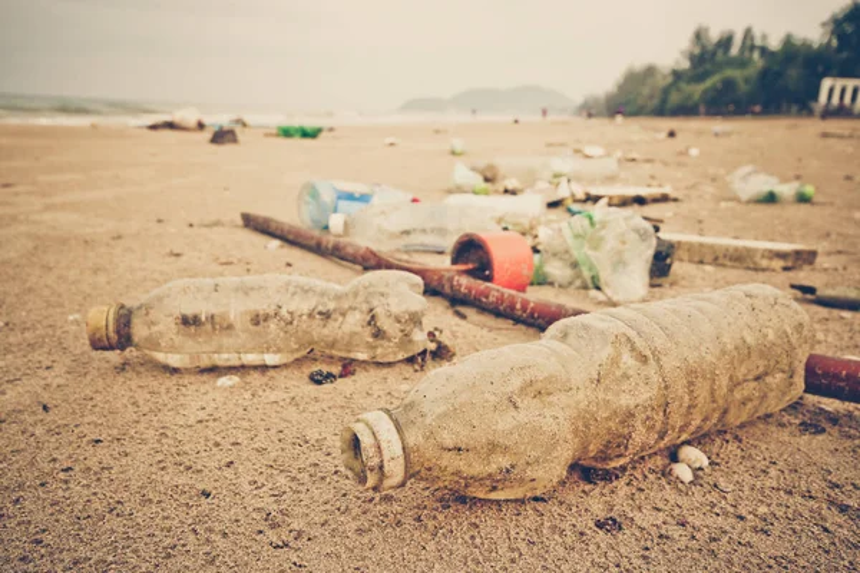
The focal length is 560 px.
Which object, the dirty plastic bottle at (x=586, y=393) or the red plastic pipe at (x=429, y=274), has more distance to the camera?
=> Farther: the red plastic pipe
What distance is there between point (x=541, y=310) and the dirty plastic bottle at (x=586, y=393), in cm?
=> Around 13.1cm, point to point.
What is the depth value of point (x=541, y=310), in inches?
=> Maybe 13.5in.
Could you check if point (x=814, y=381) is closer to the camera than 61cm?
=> Yep.
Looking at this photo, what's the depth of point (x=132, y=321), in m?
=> 0.300m.
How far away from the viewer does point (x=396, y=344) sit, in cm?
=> Roughly 32.4cm from the viewpoint.
